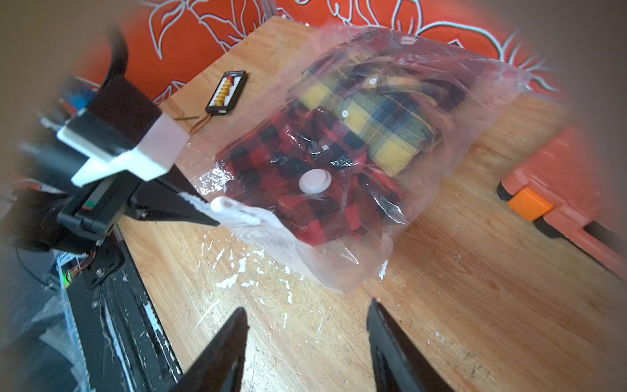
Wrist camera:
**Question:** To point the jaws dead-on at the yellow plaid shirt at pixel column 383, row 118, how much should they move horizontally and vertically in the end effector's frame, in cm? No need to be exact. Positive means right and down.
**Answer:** [12, -3]

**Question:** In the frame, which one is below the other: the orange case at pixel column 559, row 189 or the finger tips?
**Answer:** the finger tips

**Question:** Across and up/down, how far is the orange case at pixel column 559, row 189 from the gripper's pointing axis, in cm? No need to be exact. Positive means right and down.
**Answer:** [31, 3]

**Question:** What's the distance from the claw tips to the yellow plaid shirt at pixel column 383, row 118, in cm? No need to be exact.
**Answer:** 32

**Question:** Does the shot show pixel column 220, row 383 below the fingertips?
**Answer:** yes

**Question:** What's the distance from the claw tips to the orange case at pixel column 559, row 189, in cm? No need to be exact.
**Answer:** 36

